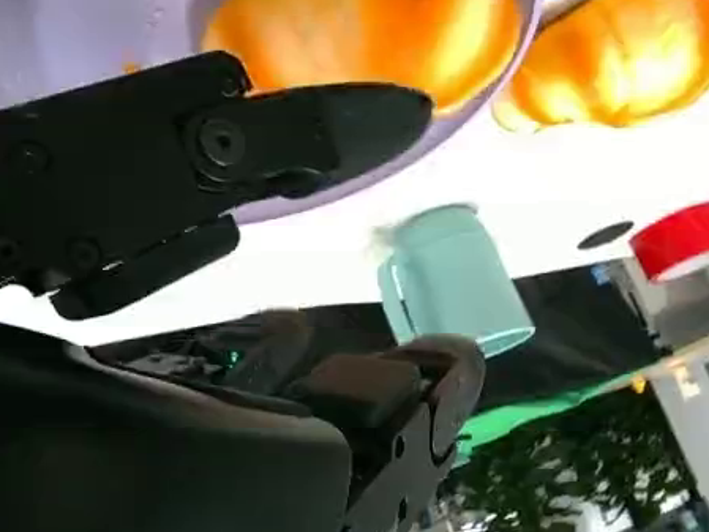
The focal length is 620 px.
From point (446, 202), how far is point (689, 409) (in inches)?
84.54

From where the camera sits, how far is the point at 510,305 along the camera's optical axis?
1.344 feet

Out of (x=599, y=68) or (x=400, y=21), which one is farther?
(x=599, y=68)

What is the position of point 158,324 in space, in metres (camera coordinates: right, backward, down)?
(-0.162, -0.513, 0.049)

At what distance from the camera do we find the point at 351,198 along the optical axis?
38.5 centimetres

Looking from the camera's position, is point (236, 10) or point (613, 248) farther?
point (613, 248)

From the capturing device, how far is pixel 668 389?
2233mm

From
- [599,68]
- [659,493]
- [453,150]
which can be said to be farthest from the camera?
[659,493]

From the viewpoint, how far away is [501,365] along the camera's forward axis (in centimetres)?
89.1

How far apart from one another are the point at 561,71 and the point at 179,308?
335mm

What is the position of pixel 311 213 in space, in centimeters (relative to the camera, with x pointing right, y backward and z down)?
(-2.7, -39.1, -3.3)

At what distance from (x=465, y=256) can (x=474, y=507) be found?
423.4 cm

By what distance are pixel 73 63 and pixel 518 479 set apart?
4351 mm

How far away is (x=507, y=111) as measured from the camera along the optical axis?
0.302m

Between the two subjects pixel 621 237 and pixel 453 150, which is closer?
pixel 453 150

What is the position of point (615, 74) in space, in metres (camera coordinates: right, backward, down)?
(0.114, -0.269, -0.083)

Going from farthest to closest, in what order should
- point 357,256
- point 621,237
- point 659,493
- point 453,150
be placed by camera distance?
point 659,493 > point 621,237 > point 357,256 > point 453,150

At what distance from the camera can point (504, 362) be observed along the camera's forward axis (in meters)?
0.893

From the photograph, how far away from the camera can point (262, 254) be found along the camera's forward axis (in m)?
0.432

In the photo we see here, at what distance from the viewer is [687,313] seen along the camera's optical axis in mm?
2005

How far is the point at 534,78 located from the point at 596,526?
14.186 feet

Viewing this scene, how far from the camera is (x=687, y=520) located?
13.407 ft

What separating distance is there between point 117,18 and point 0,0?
3.4 cm
